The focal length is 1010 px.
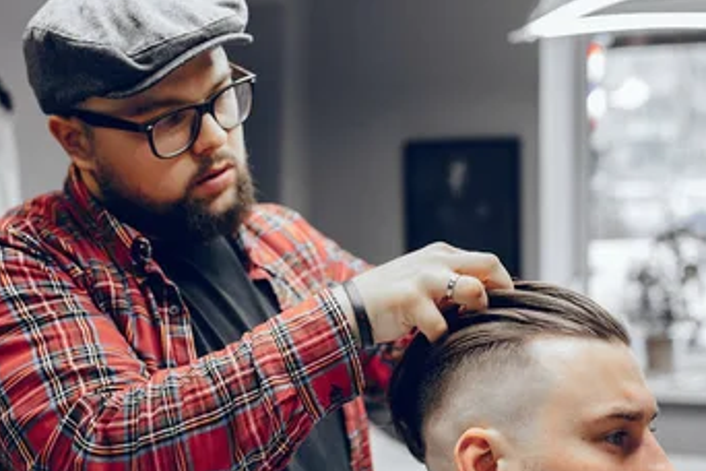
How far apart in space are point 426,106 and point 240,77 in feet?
10.7

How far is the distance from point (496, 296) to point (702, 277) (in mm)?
3363

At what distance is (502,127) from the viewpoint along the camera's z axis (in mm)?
4268

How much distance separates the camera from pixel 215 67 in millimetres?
1144

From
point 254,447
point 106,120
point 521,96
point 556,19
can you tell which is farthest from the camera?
point 521,96

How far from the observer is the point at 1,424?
994mm

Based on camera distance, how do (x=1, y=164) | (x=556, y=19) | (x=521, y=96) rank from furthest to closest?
1. (x=521, y=96)
2. (x=1, y=164)
3. (x=556, y=19)

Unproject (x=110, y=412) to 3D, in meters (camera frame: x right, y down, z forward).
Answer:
(-0.23, 0.17, 0.95)

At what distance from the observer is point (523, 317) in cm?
110

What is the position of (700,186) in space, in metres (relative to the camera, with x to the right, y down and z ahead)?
(1.49, -0.21, 4.33)

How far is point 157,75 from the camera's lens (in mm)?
1058

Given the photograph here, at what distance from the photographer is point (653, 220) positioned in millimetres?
4358

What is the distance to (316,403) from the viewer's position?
3.12 ft

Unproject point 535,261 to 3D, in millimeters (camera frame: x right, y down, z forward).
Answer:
(759, 108, 4192)

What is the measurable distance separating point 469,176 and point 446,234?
27cm

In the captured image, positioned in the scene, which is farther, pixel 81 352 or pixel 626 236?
pixel 626 236

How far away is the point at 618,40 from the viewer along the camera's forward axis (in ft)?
14.7

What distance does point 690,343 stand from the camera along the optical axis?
166 inches

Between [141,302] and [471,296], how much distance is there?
408 mm

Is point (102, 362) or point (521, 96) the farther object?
point (521, 96)

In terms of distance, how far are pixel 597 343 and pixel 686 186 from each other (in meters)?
3.46

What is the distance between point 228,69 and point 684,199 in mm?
3538

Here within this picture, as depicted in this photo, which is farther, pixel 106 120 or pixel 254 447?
pixel 106 120
